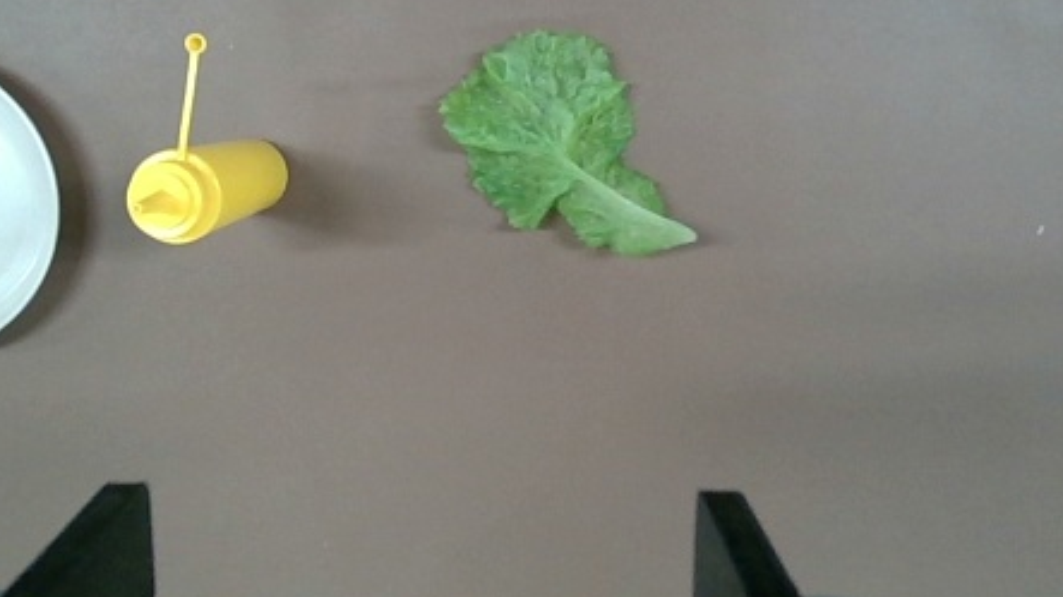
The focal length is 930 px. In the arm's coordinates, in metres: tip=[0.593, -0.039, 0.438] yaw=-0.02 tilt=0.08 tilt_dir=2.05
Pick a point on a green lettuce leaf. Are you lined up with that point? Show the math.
Green lettuce leaf: pixel (543, 123)
Where the gripper would land: (495, 232)
Offset right in the picture ≈ 0.031 m
Offset up in the picture ≈ 0.071 m
Picture right, in the arm's axes = (cos(yaw), sin(yaw)) = (cos(-0.02), sin(-0.02)) = (1.000, -0.020)
Picture up, in the arm's axes = (-sin(yaw), cos(yaw)) = (0.020, 1.000)
Move = offset right × picture right + offset up × picture up = 0.031 × (1.000, -0.020) + 0.071 × (0.020, 1.000) = (0.032, 0.070) m
Target = tip + move = (0.593, -0.039) + (0.032, 0.070) = (0.625, 0.031) m
Length of the move = √(0.032² + 0.070²) = 0.077 m
Lined up (within 0.02 m)? 0.077 ≥ 0.02, so no
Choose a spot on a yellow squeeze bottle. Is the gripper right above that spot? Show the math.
Yellow squeeze bottle: pixel (190, 193)
Where the gripper would land: (495, 232)
Offset right in the picture ≈ -0.145 m
Offset up in the picture ≈ 0.037 m
Picture right, in the arm's axes = (cos(yaw), sin(yaw)) = (cos(-0.02), sin(-0.02)) = (1.000, -0.020)
Picture up, in the arm's axes = (-sin(yaw), cos(yaw)) = (0.020, 1.000)
Move = offset right × picture right + offset up × picture up = -0.145 × (1.000, -0.020) + 0.037 × (0.020, 1.000) = (-0.144, 0.040) m
Target = tip + move = (0.593, -0.039) + (-0.144, 0.040) = (0.449, 0.001) m
Length of the move = √((-0.144)² + 0.040²) = 0.149 m
Lined up (within 0.02 m)? 0.149 ≥ 0.02, so no
